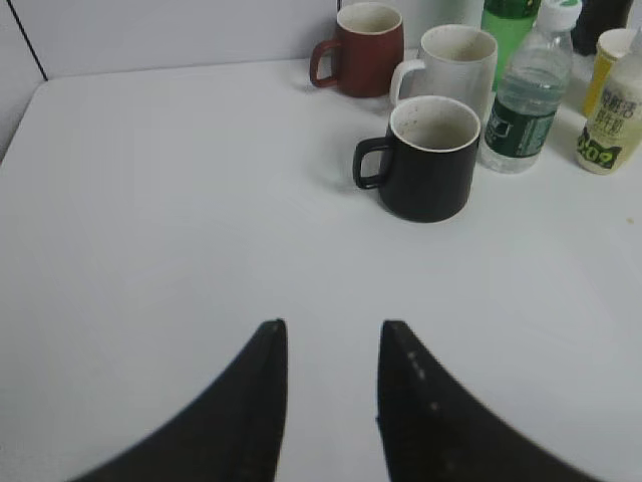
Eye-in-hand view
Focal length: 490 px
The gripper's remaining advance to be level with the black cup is 32 cm.
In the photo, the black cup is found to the right of the gripper.
